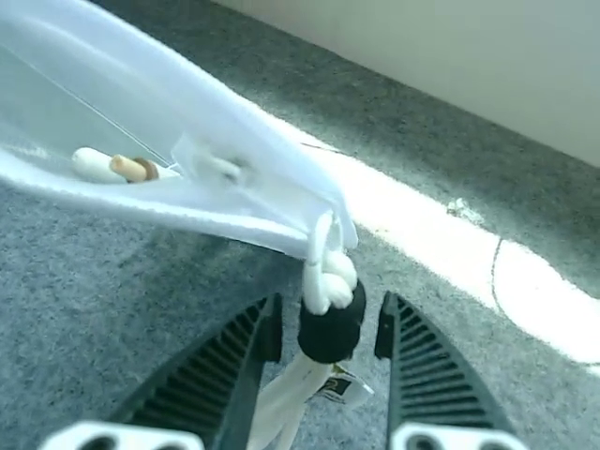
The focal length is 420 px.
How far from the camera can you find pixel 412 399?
0.283ft

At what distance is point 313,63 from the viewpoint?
44.8 centimetres

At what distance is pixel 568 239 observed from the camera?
31.6cm

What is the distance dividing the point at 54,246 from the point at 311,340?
0.235m

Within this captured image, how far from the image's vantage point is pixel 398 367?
0.097m

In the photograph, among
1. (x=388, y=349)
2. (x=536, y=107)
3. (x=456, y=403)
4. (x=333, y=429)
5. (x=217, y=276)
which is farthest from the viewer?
(x=536, y=107)

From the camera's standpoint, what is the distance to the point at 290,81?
16.70 inches

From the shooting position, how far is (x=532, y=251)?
306mm

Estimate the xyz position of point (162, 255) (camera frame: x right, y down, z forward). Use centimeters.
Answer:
(-9.8, 2.0, 28.1)

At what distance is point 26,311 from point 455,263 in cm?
27.3

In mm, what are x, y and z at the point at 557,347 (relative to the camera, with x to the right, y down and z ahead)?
(150, 74, 259)

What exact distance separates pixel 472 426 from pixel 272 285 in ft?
0.659

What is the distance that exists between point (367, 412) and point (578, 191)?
0.857ft

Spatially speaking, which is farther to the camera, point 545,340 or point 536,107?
point 536,107

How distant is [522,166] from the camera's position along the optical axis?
366 mm

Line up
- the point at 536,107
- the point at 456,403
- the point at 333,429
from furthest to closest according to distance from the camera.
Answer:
1. the point at 536,107
2. the point at 333,429
3. the point at 456,403

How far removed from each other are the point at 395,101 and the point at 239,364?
0.365 meters

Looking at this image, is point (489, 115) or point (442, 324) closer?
point (442, 324)

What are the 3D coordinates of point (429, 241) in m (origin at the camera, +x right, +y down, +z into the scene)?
(0.086, 0.012, 0.305)

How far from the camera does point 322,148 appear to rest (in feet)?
1.188

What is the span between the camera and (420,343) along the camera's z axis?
4.14 inches

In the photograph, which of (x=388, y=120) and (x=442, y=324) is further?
(x=388, y=120)

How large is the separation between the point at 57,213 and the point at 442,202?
0.284 metres
